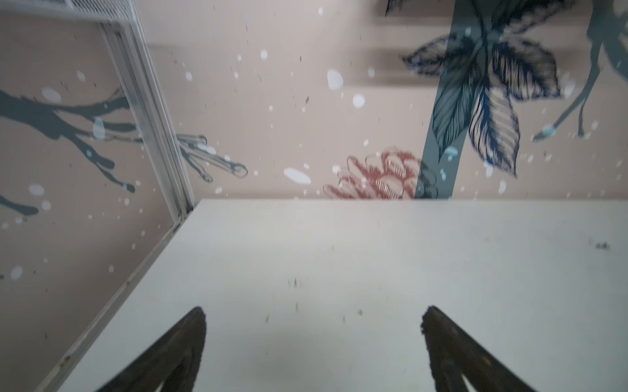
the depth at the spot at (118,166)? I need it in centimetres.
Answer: Around 37.3 centimetres
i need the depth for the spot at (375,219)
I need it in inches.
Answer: Around 17.8 inches
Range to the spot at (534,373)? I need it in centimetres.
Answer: Around 23.7 centimetres
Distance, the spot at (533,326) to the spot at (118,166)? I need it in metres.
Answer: Around 0.643 metres
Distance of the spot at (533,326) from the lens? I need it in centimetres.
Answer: Around 27.6 centimetres
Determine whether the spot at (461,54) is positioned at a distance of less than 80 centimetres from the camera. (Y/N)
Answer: Y
